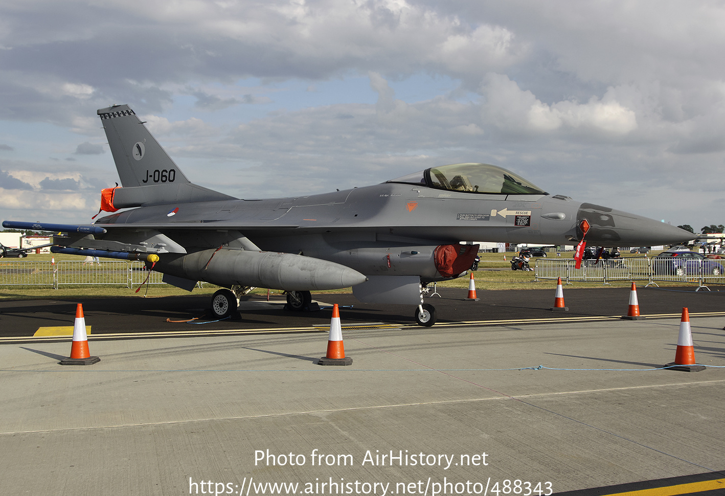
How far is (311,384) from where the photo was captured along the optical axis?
20.2 ft

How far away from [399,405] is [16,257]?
181ft

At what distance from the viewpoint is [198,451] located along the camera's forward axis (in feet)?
13.2

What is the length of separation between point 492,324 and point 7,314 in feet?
36.4

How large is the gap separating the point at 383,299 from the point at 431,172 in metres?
2.74

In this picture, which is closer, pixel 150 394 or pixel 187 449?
pixel 187 449

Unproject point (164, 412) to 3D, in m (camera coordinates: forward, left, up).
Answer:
(5.04, 1.81, -1.51)

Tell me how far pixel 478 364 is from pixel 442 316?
224 inches

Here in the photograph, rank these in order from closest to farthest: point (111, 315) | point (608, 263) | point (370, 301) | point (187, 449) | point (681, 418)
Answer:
point (187, 449) → point (681, 418) → point (370, 301) → point (111, 315) → point (608, 263)

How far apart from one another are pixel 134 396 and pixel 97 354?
285 centimetres

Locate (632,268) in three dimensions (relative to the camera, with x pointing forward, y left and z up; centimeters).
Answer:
(2827, -1403, -105)

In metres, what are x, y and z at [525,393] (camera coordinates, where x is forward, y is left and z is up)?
(5.72, -1.71, -1.53)

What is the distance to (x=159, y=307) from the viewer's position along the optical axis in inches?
583

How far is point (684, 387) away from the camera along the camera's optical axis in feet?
19.5

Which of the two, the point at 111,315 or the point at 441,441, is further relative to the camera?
the point at 111,315

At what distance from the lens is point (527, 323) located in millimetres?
11538

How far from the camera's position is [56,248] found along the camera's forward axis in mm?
11756

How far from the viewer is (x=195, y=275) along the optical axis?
39.8 feet

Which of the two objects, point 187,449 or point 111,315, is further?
point 111,315

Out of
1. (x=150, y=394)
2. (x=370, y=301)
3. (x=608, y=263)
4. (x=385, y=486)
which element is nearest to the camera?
(x=385, y=486)

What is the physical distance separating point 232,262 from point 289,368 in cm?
499

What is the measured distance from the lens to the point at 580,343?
8.83 meters

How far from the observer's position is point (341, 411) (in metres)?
5.07
